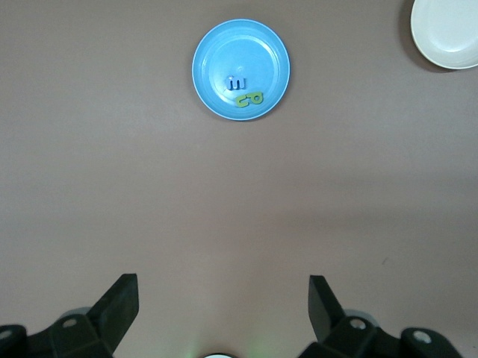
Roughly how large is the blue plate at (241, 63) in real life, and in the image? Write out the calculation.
True span ≈ 19.9 cm
Edges: (240, 19), (240, 120)
Span in pixels = 120 - 19 = 101 px
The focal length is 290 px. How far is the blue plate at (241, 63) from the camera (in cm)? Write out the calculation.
Depth = focal length · true span / span in pixels = 290 · 19.9 / 101 = 57.1 cm
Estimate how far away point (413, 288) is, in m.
0.667
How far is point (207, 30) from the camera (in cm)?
60.0
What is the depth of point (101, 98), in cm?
62.7
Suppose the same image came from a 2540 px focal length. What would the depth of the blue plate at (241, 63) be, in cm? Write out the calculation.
Depth = focal length · true span / span in pixels = 2540 · 19.9 / 101 = 500.5 cm
